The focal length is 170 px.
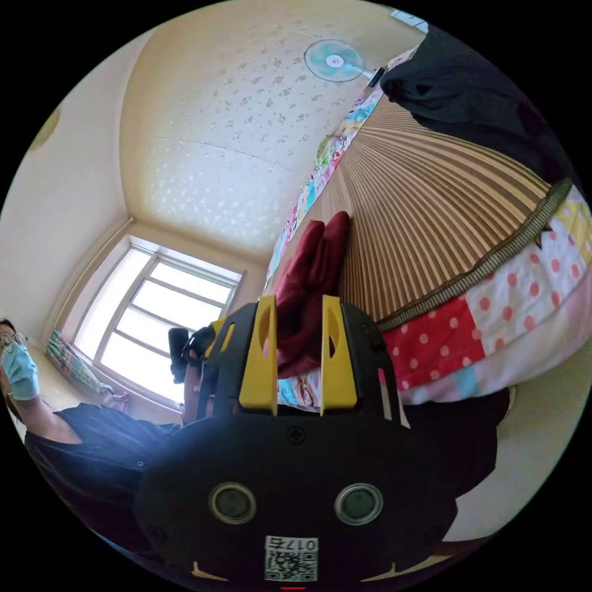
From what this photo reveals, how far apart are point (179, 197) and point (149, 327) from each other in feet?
4.904

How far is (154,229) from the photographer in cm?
182.3

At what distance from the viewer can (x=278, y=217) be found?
1611 millimetres

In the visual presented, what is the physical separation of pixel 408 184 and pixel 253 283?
76.39 inches

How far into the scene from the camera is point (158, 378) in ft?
4.391

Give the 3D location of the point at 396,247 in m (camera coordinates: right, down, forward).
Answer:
(0.113, -0.059, 0.169)

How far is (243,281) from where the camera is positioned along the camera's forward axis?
1982 millimetres

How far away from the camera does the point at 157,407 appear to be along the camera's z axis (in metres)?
1.185

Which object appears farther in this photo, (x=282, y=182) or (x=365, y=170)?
(x=282, y=182)

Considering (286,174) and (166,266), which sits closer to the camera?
(286,174)

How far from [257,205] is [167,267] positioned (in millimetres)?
1487

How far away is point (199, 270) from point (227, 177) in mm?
1197

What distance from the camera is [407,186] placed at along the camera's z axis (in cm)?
17.3

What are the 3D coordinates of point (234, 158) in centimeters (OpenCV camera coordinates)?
(-52.6, -122.2, 113.1)

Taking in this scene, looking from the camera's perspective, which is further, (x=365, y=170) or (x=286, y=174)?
(x=286, y=174)

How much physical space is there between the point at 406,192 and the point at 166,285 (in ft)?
7.801

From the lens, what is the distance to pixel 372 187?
26.4cm

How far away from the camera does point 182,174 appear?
1240 mm

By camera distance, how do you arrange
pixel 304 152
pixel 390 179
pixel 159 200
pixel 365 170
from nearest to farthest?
pixel 390 179 → pixel 365 170 → pixel 304 152 → pixel 159 200

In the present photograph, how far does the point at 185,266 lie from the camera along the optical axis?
1972 millimetres

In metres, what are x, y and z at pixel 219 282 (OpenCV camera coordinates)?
(-0.961, -0.223, 2.036)

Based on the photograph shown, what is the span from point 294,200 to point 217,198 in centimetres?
79.4

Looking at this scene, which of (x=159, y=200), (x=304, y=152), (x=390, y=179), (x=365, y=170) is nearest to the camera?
(x=390, y=179)
